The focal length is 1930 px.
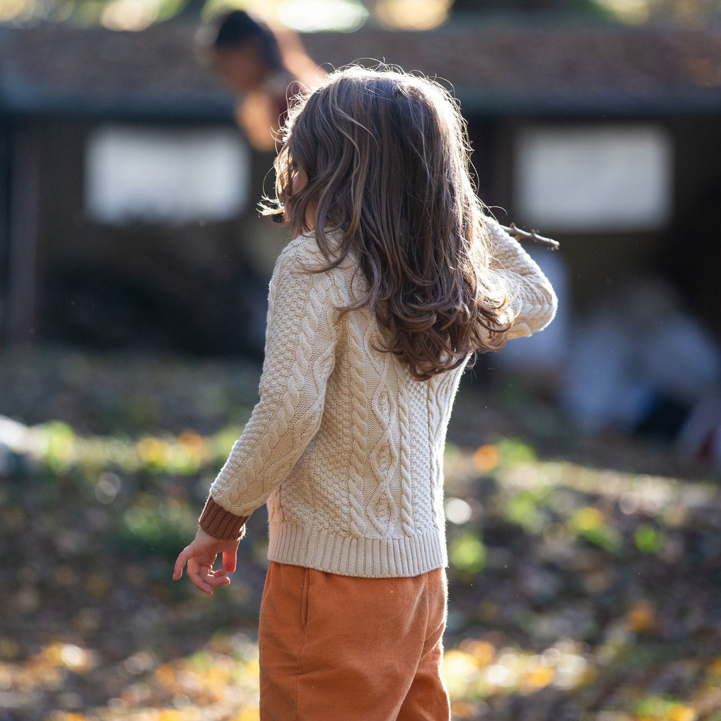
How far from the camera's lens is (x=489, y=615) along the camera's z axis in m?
8.99

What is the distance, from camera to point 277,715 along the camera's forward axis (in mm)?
3641

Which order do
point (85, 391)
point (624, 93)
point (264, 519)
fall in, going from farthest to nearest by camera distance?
1. point (624, 93)
2. point (85, 391)
3. point (264, 519)

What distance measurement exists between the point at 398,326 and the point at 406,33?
2087cm

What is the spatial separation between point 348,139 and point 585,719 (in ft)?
12.0

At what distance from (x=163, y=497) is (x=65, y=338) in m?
10.3

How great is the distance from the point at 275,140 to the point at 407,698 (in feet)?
4.16

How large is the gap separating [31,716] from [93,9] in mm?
36003

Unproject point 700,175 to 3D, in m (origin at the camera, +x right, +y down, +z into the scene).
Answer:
(4.06, -2.21, 23.03)

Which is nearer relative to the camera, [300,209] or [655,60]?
[300,209]

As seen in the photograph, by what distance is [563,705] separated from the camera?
7012mm

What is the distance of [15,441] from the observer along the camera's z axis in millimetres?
10820

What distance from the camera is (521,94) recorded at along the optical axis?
67.5ft

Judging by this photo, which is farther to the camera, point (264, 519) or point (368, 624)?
point (264, 519)

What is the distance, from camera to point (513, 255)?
4.19 m

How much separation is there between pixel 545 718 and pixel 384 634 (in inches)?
132

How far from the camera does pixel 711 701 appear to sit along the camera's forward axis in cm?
665

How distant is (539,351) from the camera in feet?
71.2

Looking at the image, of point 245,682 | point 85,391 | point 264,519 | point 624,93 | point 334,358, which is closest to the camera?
point 334,358

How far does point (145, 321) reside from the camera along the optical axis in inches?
815

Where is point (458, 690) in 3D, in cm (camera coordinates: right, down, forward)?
(37, 125, 733)

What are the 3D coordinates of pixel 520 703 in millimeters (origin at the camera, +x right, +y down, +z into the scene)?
(590, 1266, 7117)
